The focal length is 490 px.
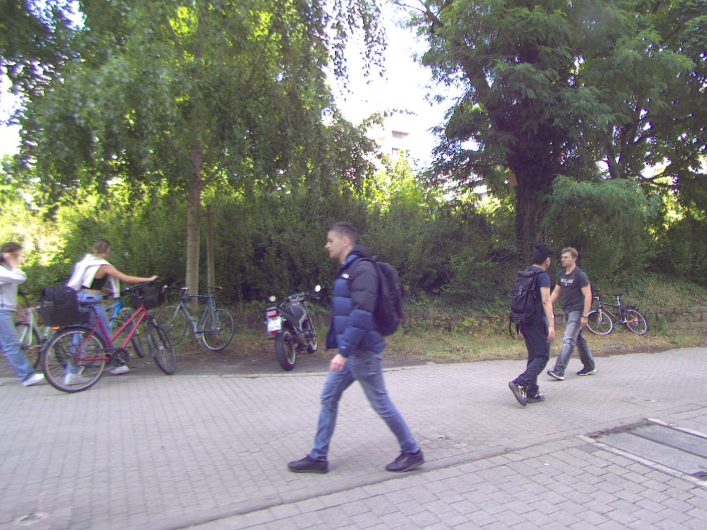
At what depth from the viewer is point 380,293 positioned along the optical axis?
356 cm

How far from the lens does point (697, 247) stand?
12.7 meters

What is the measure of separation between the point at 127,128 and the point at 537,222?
25.4 feet

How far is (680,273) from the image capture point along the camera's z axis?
13.0 meters

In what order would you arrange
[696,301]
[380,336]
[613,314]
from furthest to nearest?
1. [696,301]
2. [613,314]
3. [380,336]

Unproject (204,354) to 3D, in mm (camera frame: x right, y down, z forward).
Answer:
(-2309, 1347, 7983)

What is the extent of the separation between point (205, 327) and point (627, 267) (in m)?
10.8

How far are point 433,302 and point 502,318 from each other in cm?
520

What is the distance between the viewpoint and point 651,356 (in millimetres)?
8280

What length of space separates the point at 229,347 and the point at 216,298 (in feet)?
7.22

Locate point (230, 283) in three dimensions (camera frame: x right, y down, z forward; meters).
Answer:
(-2.51, 0.37, 10.48)

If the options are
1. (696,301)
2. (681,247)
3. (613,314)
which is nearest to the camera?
(613,314)

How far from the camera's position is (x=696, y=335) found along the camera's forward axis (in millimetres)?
10939

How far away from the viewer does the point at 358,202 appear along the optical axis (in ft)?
38.8

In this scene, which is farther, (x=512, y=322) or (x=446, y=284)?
(x=446, y=284)

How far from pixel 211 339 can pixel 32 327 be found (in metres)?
2.53

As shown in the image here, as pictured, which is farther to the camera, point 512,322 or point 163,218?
point 163,218

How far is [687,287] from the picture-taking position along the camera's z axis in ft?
40.9

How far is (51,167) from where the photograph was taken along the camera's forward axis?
252 inches

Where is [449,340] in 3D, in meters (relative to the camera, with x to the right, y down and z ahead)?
(1.82, 1.38, 9.20)

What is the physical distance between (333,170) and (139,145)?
358 centimetres

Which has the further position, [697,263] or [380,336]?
[697,263]

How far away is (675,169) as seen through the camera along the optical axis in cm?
1400
